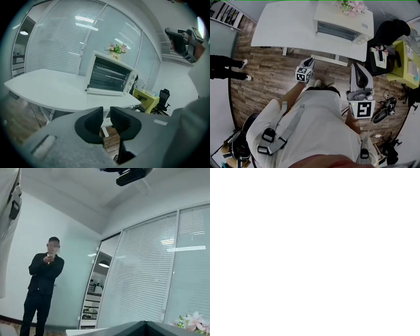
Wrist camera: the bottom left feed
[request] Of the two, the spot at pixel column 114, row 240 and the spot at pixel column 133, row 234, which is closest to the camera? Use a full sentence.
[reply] Comparing how far the spot at pixel column 114, row 240 and the spot at pixel column 133, row 234 are from the camera, the nearer is the spot at pixel column 133, row 234.
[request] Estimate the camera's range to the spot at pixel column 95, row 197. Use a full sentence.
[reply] The z-distance from the camera to the spot at pixel column 95, row 197 is 2.98 m.
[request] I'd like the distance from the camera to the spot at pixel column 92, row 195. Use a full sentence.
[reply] The z-distance from the camera to the spot at pixel column 92, row 195 is 2.94 m.
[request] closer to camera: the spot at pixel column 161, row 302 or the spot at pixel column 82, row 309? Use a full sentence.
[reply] Of the spot at pixel column 161, row 302 and the spot at pixel column 82, row 309, the one in front from the camera's view is the spot at pixel column 161, row 302.
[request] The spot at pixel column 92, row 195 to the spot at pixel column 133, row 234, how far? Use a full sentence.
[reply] The segment joining the spot at pixel column 92, row 195 and the spot at pixel column 133, row 234 has a length of 2.11 m.
